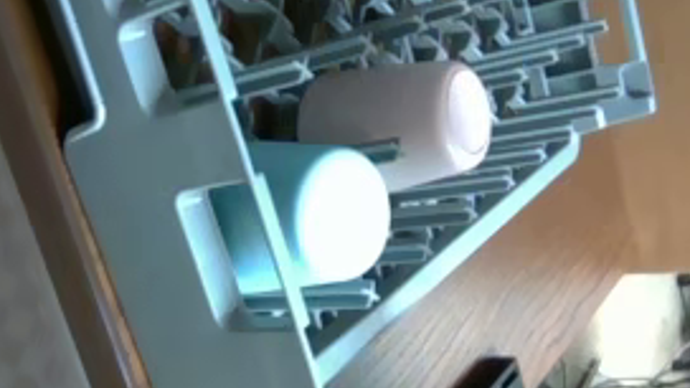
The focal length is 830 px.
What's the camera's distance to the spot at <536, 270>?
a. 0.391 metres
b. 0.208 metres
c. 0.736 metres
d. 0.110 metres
c
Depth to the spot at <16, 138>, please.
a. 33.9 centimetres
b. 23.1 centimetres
a
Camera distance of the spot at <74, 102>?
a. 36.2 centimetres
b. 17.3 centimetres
a
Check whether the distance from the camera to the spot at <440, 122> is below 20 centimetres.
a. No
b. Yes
a
